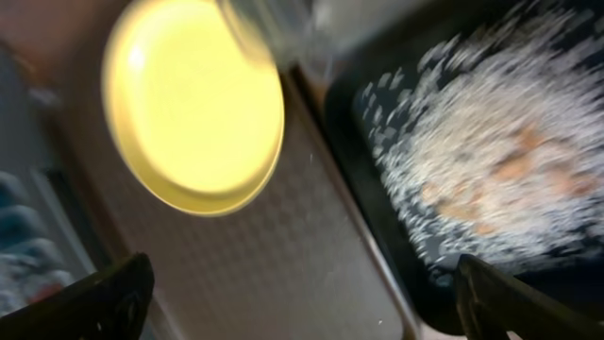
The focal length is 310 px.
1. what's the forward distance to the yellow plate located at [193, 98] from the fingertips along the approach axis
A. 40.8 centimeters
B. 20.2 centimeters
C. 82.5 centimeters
B
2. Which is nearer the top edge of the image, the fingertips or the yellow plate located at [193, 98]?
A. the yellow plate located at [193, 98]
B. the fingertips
A
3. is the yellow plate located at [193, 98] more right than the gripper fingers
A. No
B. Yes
A
